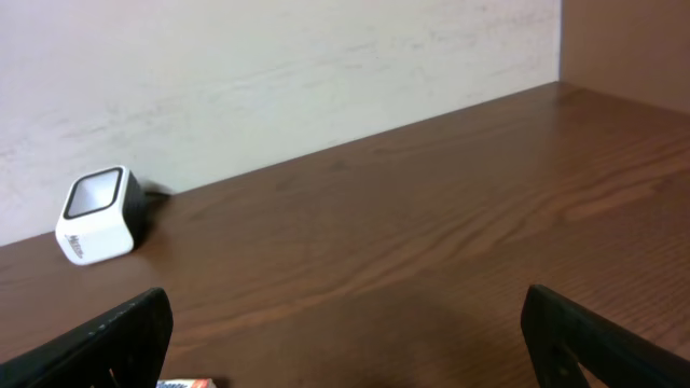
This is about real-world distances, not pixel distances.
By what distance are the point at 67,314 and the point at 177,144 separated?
274 millimetres

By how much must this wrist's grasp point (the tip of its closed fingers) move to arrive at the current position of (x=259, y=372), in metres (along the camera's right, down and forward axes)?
(-0.064, 0.105, 0.175)

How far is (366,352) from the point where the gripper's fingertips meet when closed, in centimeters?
19.0

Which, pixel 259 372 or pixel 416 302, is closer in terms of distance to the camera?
pixel 259 372

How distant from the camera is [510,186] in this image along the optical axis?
1.300ft

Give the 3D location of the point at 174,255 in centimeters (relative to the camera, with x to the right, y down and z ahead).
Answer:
(-21.0, 7.9, 43.6)

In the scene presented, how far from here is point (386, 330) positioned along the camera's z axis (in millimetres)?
276

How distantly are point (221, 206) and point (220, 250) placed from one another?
0.363ft

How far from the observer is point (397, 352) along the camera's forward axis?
258 mm

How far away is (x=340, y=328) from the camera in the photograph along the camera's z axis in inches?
11.33

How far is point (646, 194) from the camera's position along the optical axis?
336mm

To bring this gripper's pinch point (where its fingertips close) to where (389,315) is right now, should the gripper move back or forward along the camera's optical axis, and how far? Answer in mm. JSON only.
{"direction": "forward", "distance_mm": 192}

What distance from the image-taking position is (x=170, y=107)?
52.8 centimetres

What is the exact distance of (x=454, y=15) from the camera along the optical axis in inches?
21.73

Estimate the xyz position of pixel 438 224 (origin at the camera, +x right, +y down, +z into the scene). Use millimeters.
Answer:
(102, 34, 370)

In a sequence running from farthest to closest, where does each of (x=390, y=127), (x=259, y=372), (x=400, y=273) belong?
(x=390, y=127) > (x=400, y=273) > (x=259, y=372)

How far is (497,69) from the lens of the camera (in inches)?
23.89

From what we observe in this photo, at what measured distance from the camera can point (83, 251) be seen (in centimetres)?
44.7

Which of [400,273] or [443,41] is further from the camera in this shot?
[443,41]

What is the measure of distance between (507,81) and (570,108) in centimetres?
12.7

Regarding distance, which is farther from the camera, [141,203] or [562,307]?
[141,203]

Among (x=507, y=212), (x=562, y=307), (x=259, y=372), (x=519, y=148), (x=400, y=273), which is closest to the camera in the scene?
(x=562, y=307)

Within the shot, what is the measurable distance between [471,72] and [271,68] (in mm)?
338

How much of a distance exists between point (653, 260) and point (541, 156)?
18.9 cm

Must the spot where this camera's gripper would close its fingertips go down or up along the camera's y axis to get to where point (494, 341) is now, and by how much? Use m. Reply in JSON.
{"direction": "down", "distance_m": 0.071}

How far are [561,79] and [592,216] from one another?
1.339ft

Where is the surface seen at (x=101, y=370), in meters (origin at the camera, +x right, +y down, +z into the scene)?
(-0.047, 0.035, 0.068)
